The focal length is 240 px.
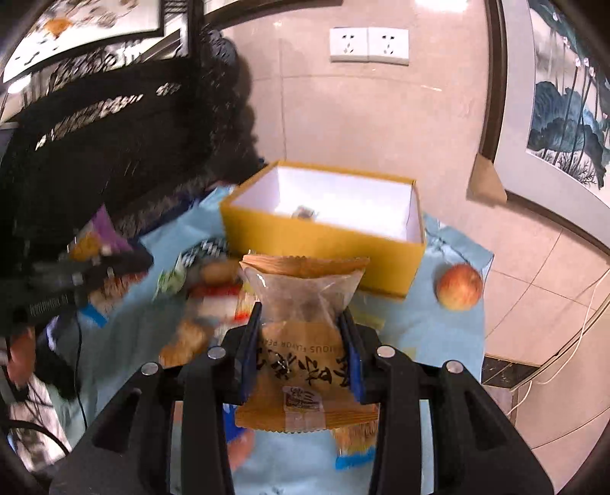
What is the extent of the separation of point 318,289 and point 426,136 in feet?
1.546

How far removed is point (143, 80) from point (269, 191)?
0.423 m

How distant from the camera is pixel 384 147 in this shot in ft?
1.538

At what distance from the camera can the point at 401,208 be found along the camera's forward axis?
47.9cm

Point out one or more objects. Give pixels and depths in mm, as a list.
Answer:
- apple [459, 286]: 291 mm
- tan packet [301, 366]: 91 mm

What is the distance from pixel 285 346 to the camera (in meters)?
0.096

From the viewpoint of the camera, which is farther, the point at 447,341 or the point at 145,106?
the point at 145,106

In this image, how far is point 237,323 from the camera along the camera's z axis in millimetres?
293

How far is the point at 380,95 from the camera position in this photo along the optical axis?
0.398 m

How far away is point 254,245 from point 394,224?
0.317 m

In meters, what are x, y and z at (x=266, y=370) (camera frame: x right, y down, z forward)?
(-0.016, 0.053, 0.092)

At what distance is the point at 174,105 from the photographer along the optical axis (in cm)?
43.9

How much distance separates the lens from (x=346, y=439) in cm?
19.1

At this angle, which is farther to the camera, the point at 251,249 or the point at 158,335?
the point at 251,249

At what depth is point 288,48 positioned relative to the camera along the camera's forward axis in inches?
15.85

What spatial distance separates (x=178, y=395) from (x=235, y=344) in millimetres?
32

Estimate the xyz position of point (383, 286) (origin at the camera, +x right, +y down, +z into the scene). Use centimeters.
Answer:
(12.5, 5.8, 34.6)

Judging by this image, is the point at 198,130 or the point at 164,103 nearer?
the point at 164,103
